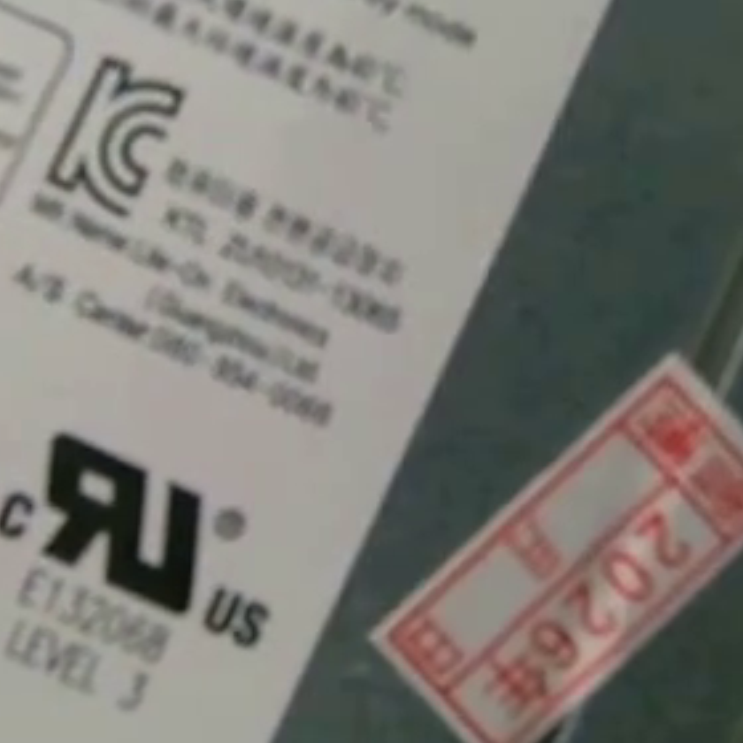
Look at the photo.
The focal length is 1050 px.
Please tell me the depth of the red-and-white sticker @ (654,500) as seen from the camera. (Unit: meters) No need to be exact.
Approximately 0.04 meters.
